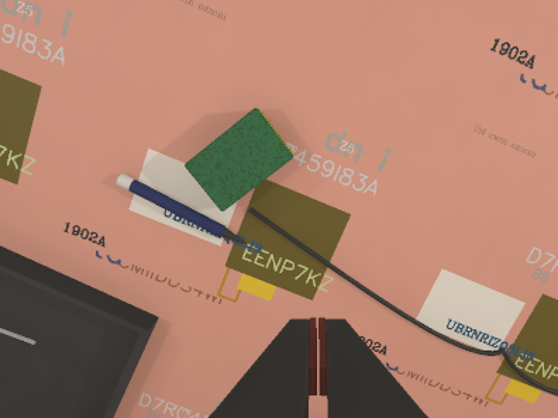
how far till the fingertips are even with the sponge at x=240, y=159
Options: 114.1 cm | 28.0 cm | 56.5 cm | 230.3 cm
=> 28.0 cm
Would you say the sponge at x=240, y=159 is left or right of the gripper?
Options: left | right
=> left
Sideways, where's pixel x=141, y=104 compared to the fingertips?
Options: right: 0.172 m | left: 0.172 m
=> left: 0.172 m
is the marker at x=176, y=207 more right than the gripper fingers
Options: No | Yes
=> No
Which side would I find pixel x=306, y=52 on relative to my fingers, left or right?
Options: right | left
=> left
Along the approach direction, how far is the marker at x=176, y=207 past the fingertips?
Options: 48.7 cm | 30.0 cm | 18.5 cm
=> 30.0 cm
